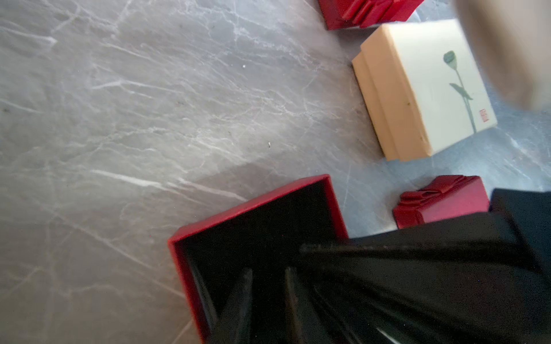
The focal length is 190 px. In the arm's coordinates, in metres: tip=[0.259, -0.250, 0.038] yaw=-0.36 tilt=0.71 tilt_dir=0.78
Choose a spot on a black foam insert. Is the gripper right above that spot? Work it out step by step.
Black foam insert: pixel (257, 240)
Spot straight below the gripper: (258, 265)
Offset right in the picture ≈ -0.001 m
Offset up in the picture ≈ 0.014 m
Picture right, in the arm's axes = (cos(yaw), sin(yaw)) = (cos(-0.36), sin(-0.36)) = (0.936, -0.352)
Picture up, in the arm's axes = (-sin(yaw), cos(yaw)) = (0.352, 0.936)
Move = offset right · picture right + offset up · picture up = -0.001 · (0.936, -0.352) + 0.014 · (0.352, 0.936) = (0.004, 0.013) m
Target = tip + move = (0.259, -0.250) + (0.004, 0.013) = (0.263, -0.237) m
Distance to move = √(0.004² + 0.013²) = 0.014 m
Lined up (within 0.02 m)? 0.014 < 0.02, so yes
